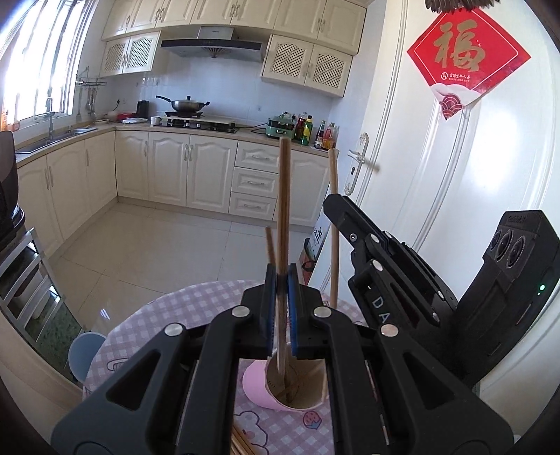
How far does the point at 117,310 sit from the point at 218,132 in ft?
4.681

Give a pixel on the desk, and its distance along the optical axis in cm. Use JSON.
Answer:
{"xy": [182, 308], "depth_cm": 32.0}

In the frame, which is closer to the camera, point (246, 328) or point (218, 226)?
point (246, 328)

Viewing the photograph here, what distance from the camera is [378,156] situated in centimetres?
65.8

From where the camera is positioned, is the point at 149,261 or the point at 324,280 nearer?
the point at 324,280

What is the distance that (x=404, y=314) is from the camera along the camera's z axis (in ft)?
0.243

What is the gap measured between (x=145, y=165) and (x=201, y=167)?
1.792 feet

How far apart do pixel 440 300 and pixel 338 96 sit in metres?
2.004

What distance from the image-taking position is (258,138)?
1.627 m

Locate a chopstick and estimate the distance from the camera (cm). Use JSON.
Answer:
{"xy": [335, 257], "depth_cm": 15.4}

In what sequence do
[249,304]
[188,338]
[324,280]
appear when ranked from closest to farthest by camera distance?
[188,338] < [249,304] < [324,280]

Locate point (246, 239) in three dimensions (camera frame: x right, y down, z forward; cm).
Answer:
(-28.7, 19.4, 172.4)

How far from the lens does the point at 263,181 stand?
5.806 ft

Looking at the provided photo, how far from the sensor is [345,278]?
772 millimetres

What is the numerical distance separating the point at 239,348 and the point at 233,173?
174.7 cm

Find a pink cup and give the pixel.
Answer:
(257, 387)

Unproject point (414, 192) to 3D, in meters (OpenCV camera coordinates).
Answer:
(0.354, -0.062, 0.496)

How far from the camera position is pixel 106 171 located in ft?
4.726

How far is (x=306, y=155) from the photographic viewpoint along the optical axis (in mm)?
1684

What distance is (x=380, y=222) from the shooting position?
0.632m
